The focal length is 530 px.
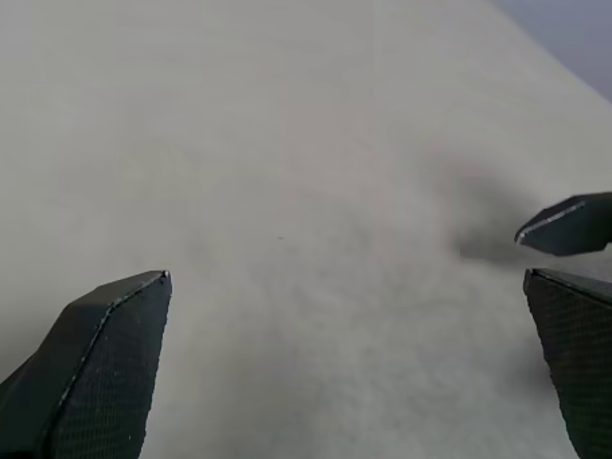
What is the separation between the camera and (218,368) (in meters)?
0.14

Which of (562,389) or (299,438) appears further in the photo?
(299,438)

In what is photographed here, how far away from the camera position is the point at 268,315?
0.508 ft

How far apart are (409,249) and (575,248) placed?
2.48 inches

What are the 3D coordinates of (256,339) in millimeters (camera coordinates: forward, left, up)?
(147, 14, -31)

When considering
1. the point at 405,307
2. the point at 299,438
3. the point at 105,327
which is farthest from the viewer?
the point at 405,307

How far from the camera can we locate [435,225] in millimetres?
220

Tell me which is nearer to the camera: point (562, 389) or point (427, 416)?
point (562, 389)

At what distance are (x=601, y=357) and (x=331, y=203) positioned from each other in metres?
0.13

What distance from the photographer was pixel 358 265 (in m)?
0.18

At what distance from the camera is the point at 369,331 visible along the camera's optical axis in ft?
0.55

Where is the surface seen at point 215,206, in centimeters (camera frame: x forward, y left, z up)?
(17.7, 3.0, 0.8)

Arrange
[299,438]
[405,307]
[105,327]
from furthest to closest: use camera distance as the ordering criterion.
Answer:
1. [405,307]
2. [299,438]
3. [105,327]

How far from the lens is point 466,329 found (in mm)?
185

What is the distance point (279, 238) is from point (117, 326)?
10.6cm

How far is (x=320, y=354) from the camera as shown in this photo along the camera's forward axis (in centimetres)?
15.3

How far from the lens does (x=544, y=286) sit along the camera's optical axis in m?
0.10

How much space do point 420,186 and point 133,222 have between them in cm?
12.8

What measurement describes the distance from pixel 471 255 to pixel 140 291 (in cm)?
16.1

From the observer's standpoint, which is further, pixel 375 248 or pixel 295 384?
pixel 375 248

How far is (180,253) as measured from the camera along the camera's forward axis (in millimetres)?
158

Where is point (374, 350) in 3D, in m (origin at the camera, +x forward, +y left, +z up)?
(0.162, -0.021, -0.037)
